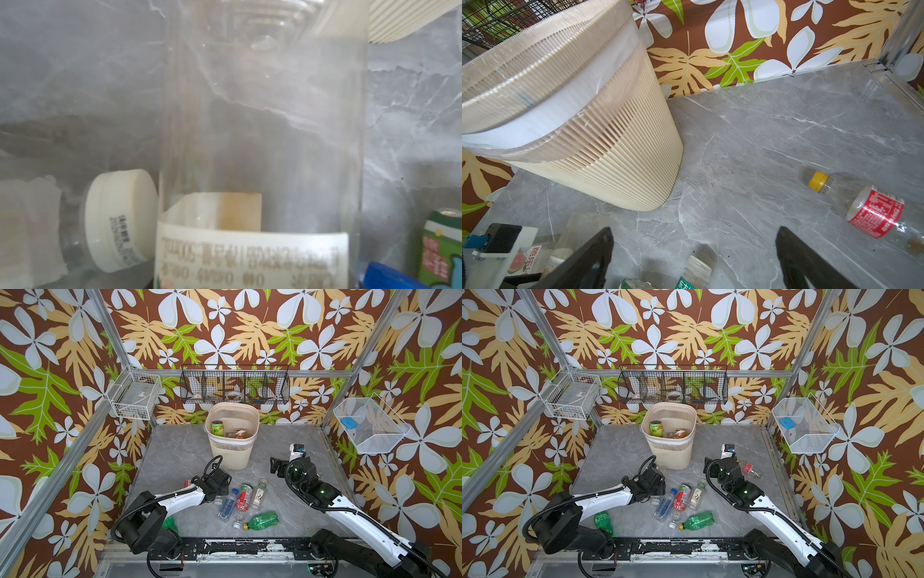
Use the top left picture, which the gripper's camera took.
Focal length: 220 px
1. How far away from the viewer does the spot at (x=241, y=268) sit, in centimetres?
5.5 centimetres
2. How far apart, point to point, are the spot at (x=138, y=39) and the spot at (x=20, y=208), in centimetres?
9.8 centimetres
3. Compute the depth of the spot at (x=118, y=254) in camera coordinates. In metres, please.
0.089 metres
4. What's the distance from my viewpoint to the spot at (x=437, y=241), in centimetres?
10.5 centimetres
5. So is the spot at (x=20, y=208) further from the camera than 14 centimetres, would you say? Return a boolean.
false
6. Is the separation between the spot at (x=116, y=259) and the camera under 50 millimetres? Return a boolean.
false
